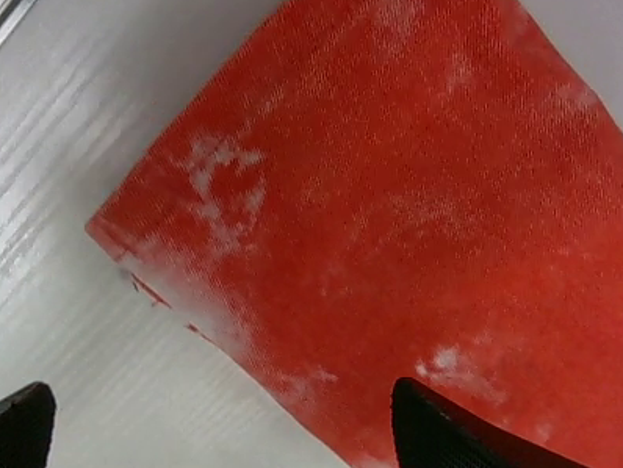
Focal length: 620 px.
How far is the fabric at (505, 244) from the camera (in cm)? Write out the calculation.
Actual size ≈ 13.8 cm
Endpoints: (325, 442), (615, 125)
Size in the image = √((615 − 325)² + (442 − 125)²) = 430 px
Distance = focal length × actual size ÷ size in the image = 620 × 13.8 ÷ 430 = 19.9 cm
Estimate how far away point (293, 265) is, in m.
0.20
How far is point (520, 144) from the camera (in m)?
0.19
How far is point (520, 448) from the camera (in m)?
0.10
